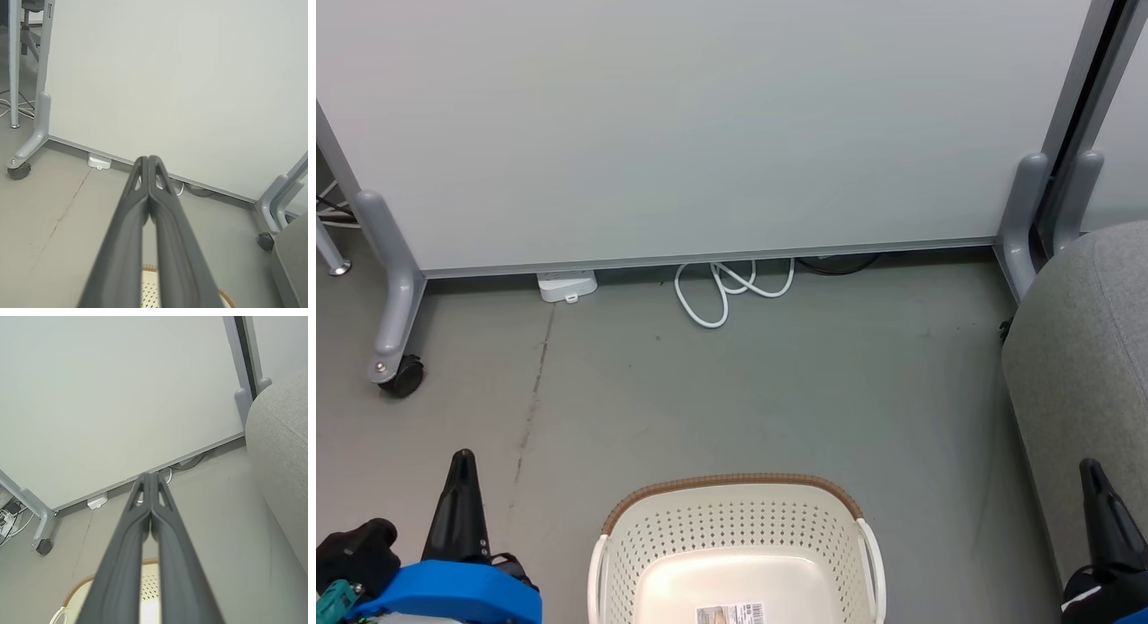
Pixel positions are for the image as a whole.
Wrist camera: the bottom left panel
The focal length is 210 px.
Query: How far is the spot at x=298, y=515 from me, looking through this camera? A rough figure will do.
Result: 0.29 m from the camera.
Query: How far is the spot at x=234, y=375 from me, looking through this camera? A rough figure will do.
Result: 0.66 m from the camera.
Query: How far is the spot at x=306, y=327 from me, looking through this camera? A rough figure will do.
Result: 0.58 m from the camera.
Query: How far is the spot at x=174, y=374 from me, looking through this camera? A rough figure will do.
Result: 0.65 m from the camera.
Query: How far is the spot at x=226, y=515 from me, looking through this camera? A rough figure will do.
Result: 0.64 m from the camera.
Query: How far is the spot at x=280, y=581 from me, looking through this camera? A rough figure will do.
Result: 0.46 m from the camera.
